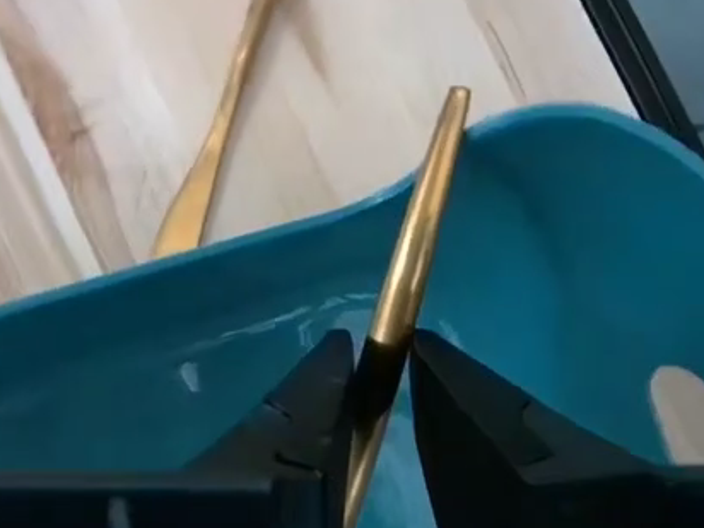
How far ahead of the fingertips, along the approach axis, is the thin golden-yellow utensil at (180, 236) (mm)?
97 millimeters more.

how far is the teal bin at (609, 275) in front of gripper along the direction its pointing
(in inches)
About 2.9 inches along the axis.

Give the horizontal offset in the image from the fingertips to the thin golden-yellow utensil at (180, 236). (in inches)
It comes to 2.6 inches left.

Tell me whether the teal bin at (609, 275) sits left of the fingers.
No.

